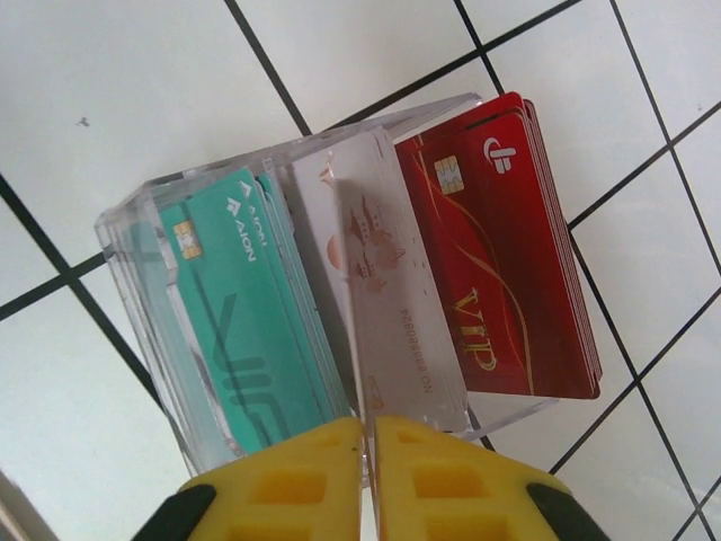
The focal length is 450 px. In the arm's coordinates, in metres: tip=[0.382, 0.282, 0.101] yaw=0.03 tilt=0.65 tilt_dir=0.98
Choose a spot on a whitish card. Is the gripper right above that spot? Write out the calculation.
Whitish card: pixel (389, 303)
Spot straight below the gripper: (318, 405)
Offset right in the picture ~ 0.019 m
Offset up in the picture ~ 0.027 m
Picture right, in the arm's axes = (cos(yaw), sin(yaw)) = (cos(0.03), sin(0.03)) = (1.000, 0.030)
Picture up, in the arm's axes = (-sin(yaw), cos(yaw)) = (-0.030, 1.000)
Move = offset right * picture right + offset up * picture up = 0.019 * (1.000, 0.030) + 0.027 * (-0.030, 1.000) = (0.018, 0.028) m
Target = tip + move = (0.382, 0.282) + (0.018, 0.028) = (0.400, 0.310) m
Length of the move = sqrt(0.018**2 + 0.028**2) = 0.033 m
Lined up (within 0.02 m)? 0.033 >= 0.02, so no
